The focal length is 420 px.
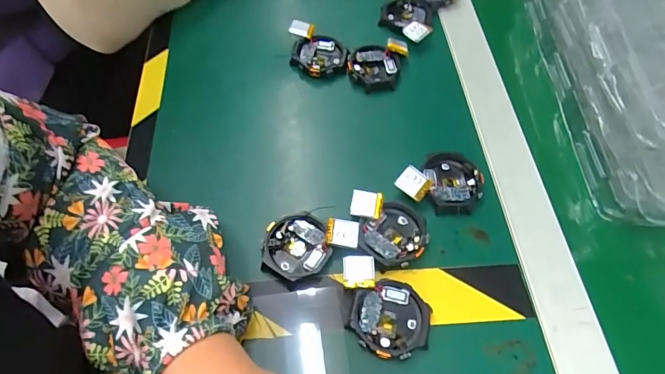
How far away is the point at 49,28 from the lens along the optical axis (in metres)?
0.556

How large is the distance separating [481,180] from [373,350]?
0.160 metres

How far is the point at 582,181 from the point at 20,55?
28.22 inches

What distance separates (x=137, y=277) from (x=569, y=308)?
0.922 ft

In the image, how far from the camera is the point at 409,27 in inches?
17.04

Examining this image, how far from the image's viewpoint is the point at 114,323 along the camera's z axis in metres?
0.208

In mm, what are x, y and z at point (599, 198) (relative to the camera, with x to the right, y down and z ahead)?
(223, 9, 356)

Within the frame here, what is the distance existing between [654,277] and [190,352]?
49.3 centimetres

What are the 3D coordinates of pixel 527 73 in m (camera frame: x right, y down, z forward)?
(0.225, -0.131, 0.490)

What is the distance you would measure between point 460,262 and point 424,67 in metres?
0.198

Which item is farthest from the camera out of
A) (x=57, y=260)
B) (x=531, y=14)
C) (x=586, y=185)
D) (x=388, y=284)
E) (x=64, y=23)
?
(x=531, y=14)

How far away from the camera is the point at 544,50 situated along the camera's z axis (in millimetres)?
458

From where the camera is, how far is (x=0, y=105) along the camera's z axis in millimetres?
226

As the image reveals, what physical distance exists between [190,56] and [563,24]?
384 millimetres

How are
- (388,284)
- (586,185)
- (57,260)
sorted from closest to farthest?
(57,260) → (388,284) → (586,185)

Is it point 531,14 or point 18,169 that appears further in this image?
point 531,14

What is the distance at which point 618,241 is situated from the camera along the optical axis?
38.4cm

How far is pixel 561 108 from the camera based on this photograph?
1.382ft

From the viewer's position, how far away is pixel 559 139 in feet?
1.385

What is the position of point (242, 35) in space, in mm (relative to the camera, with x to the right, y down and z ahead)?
(-106, -179, 499)

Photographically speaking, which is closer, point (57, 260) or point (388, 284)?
point (57, 260)

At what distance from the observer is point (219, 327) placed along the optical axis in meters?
0.225

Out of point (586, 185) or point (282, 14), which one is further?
point (282, 14)
